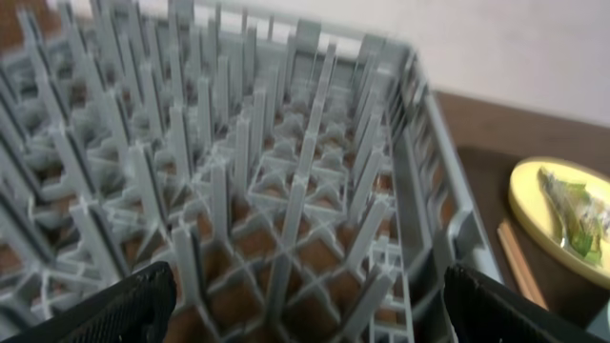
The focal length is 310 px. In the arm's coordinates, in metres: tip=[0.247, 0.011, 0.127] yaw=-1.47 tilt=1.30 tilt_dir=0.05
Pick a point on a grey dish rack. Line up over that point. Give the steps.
Grey dish rack: at (227, 148)
Going straight down, the gripper lands: below the image
Error right in the image ≈ -0.062 m
Error up in the image ≈ 0.204 m
Image right, in the arm's axes = (cos(yaw), sin(yaw)) = (cos(-1.47), sin(-1.47)) = (0.101, -0.995)
Image up, in the arm's axes = (-sin(yaw), cos(yaw)) = (0.995, 0.101)
Move = error right · image right + error up · image up = -0.062 · (0.101, -0.995) + 0.204 · (0.995, 0.101) = (0.197, 0.082) m
New position = tip + move = (0.247, 0.011) + (0.197, 0.082) = (0.444, 0.093) m
Length of the move = √(0.197² + 0.082²) = 0.213 m
Lined up before moving (within 0.02 m)? 0.213 ≥ 0.02, so no
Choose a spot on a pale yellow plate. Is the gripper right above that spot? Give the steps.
Pale yellow plate: at (530, 206)
Going straight down, the gripper lands: below the image
Error right in the image ≈ 0.277 m
Error up in the image ≈ 0.184 m
Image right, in the arm's axes = (cos(yaw), sin(yaw)) = (cos(-1.47), sin(-1.47)) = (0.101, -0.995)
Image up, in the arm's axes = (-sin(yaw), cos(yaw)) = (0.995, 0.101)
Move = error right · image right + error up · image up = 0.277 · (0.101, -0.995) + 0.184 · (0.995, 0.101) = (0.211, -0.257) m
New position = tip + move = (0.247, 0.011) + (0.211, -0.257) = (0.458, -0.246) m
Length of the move = √(0.211² + (-0.257)²) = 0.333 m
Lined up (within 0.02 m)? 0.333 ≥ 0.02, so no
